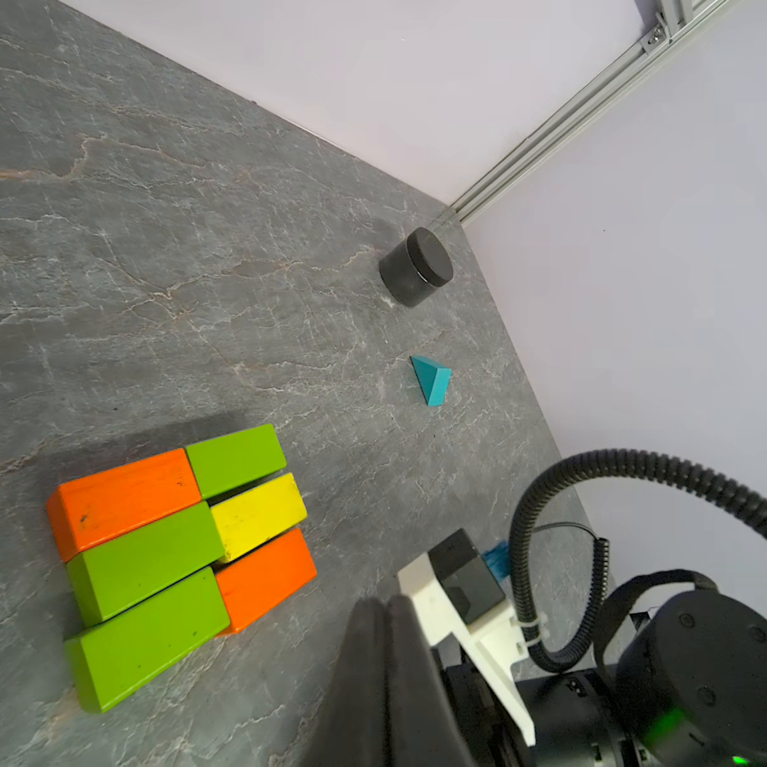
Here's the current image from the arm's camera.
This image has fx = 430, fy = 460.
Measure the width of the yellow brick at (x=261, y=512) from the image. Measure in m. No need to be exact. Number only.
0.03
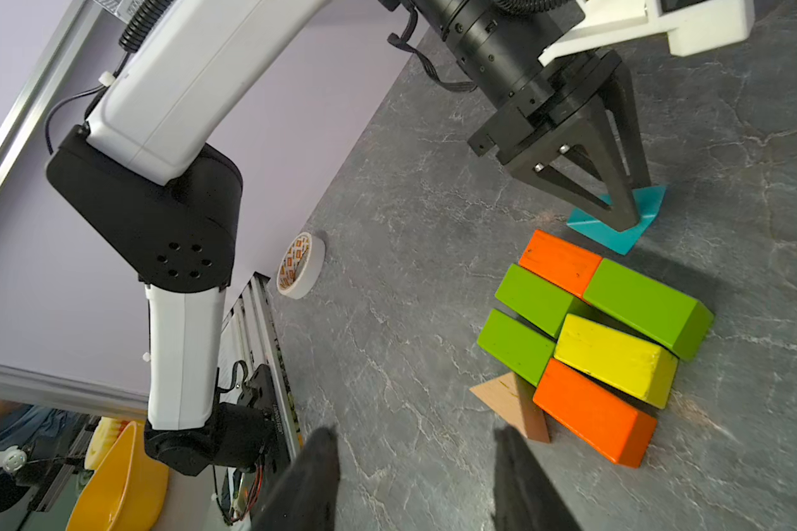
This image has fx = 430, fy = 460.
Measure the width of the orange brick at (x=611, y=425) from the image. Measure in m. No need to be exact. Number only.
0.03
